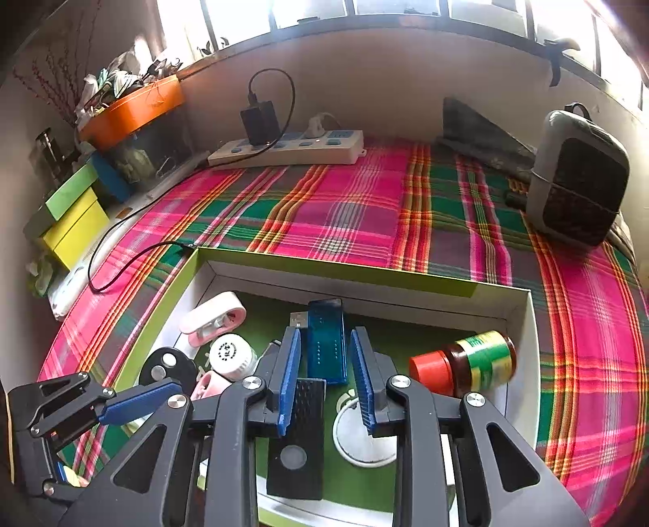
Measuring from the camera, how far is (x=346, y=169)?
11.72 inches

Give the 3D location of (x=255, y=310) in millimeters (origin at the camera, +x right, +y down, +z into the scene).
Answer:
(-50, 28, 176)

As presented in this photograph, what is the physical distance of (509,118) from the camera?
236 mm

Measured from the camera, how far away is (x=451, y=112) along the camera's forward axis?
27.2 centimetres

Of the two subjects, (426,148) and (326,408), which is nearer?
(326,408)

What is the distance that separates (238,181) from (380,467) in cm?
36.1

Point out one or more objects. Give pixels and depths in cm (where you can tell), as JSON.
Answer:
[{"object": "red cap", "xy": [433, 373], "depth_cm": 10.4}, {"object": "black textured remote", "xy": [298, 438], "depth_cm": 9.8}, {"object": "orange bin", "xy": [133, 110]}, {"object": "cable", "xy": [137, 257]}, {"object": "grey heater", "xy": [576, 186]}, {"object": "white power strip", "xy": [291, 147], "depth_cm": 31.8}]

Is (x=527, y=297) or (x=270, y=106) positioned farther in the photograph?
(x=270, y=106)

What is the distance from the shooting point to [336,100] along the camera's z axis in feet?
1.09

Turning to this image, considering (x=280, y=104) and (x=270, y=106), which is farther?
(x=280, y=104)

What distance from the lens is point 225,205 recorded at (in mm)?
287

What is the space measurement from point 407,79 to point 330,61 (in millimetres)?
120

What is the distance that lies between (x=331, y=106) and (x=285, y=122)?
0.09 meters

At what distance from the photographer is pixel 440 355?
110 mm

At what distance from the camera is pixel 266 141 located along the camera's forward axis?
34.0 cm

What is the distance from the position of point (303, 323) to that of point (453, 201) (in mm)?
198

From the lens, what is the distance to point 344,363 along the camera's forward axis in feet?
0.43

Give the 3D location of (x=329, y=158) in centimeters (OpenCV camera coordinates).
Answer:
(0.9, -15.0, 30.6)
